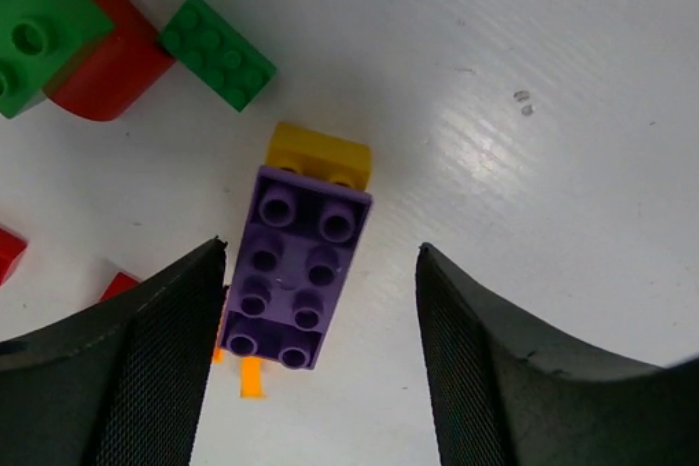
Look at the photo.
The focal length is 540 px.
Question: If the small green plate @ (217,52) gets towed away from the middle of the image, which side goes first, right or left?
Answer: left

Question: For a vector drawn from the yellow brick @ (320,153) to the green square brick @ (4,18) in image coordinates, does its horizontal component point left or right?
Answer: left

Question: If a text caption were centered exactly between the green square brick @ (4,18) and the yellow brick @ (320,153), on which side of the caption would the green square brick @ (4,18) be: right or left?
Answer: left

